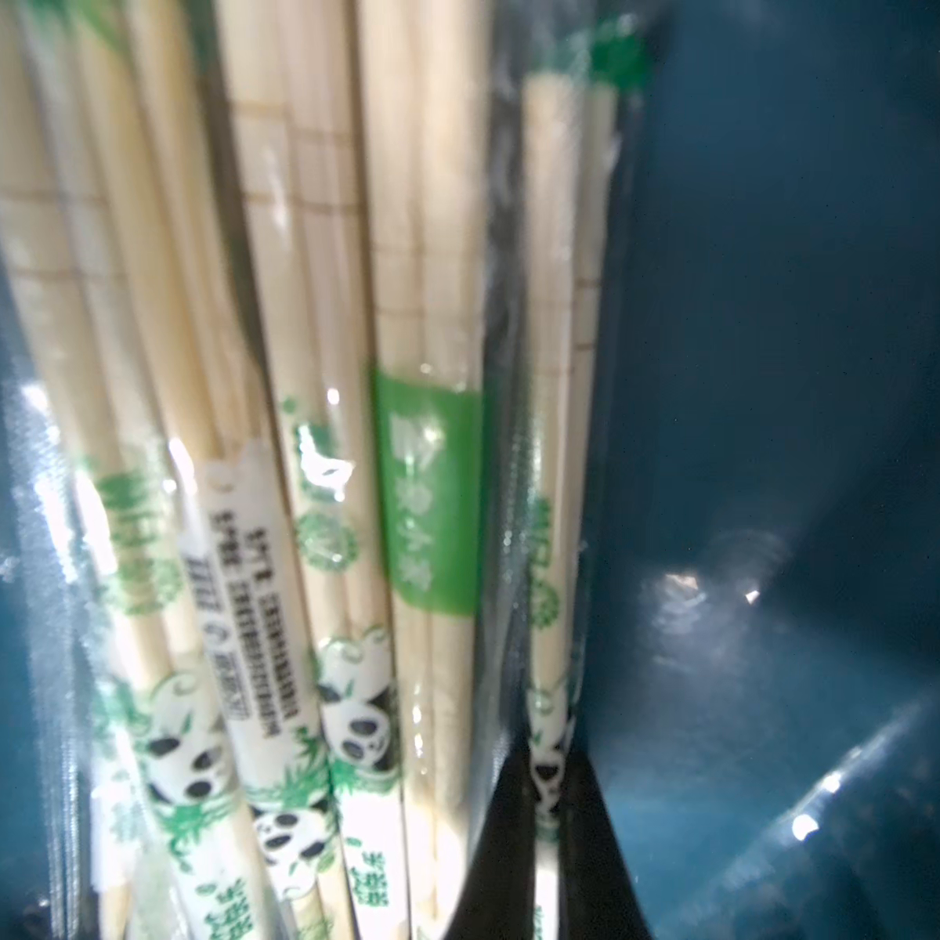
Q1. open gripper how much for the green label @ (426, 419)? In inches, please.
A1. 0.4 inches.

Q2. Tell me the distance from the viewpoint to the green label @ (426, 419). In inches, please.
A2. 2.2 inches.

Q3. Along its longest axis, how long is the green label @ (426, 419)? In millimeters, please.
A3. 26 millimeters.

